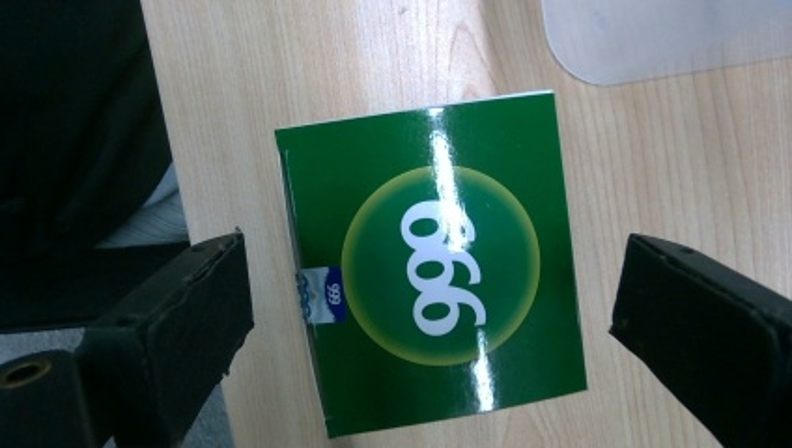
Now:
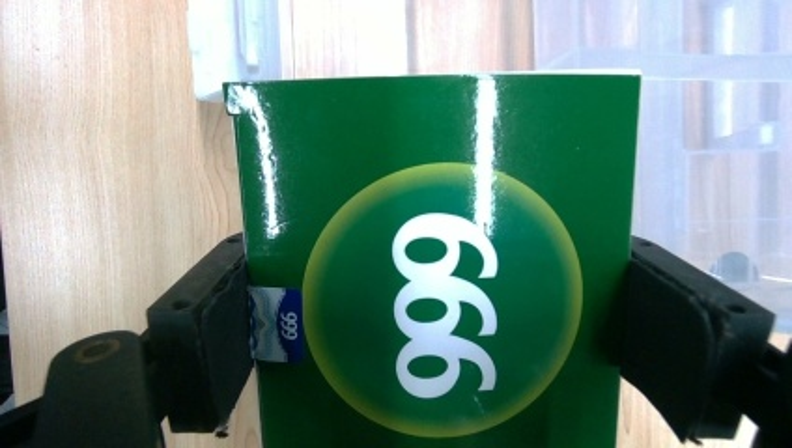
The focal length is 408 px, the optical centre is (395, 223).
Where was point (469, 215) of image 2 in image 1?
moved
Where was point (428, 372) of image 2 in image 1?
moved
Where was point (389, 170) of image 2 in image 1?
moved
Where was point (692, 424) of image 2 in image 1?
on the gripper
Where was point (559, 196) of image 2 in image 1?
moved
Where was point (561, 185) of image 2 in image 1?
moved
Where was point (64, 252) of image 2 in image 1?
[227, 45]
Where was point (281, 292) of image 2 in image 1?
moved
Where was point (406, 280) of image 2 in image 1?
moved
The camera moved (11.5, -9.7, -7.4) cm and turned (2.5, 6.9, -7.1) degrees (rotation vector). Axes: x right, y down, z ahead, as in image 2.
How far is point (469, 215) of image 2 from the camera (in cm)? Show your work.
Match in image 1: it moved, so can't triangulate
Depth ~ 7.2 cm
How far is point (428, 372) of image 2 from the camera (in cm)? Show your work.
Match in image 1: it moved, so can't triangulate
Depth ~ 7.6 cm
